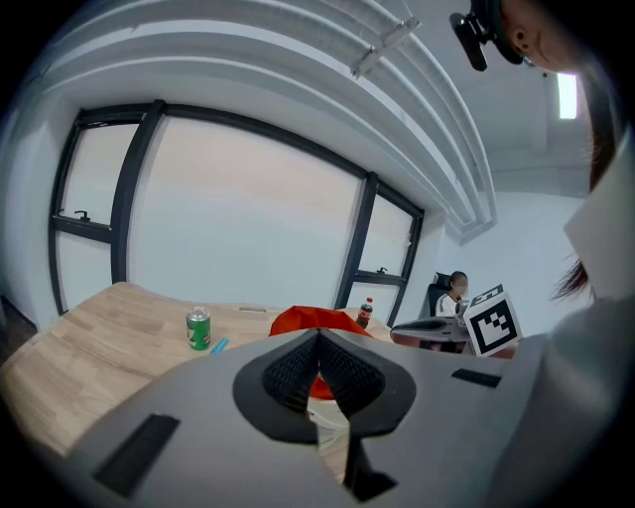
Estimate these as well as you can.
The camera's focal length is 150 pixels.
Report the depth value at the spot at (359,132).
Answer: around 71.3 cm
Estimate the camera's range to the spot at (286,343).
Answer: around 8.5 cm
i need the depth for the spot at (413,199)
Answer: around 134.7 cm
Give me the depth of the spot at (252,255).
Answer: around 93.6 cm
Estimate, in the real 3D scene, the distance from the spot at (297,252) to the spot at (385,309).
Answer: around 128.7 cm
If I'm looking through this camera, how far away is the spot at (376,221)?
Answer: around 130.3 cm
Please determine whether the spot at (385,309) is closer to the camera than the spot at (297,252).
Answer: no
